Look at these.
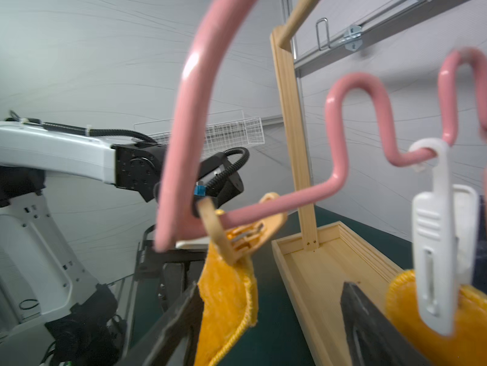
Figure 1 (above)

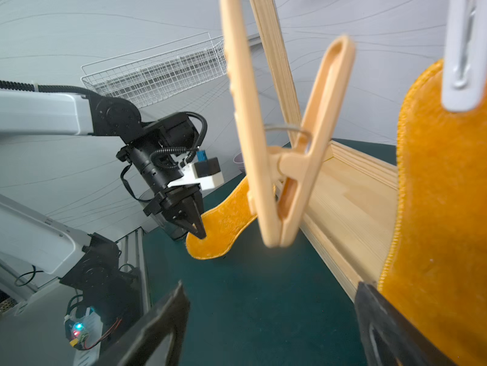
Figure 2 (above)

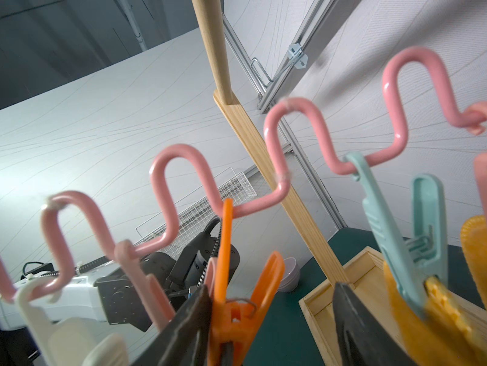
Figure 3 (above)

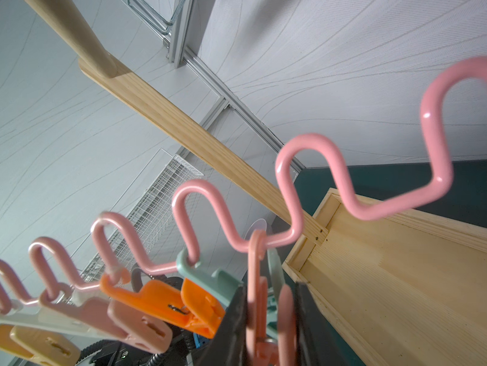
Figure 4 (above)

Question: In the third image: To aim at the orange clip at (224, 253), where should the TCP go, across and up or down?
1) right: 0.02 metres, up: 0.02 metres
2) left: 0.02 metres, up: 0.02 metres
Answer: 2

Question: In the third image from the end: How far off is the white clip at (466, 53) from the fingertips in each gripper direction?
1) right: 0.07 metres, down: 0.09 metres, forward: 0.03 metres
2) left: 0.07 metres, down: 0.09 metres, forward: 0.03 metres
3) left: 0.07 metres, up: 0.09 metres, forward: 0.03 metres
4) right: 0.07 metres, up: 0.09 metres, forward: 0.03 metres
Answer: 4

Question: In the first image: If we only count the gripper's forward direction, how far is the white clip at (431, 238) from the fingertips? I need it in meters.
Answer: 0.01 metres

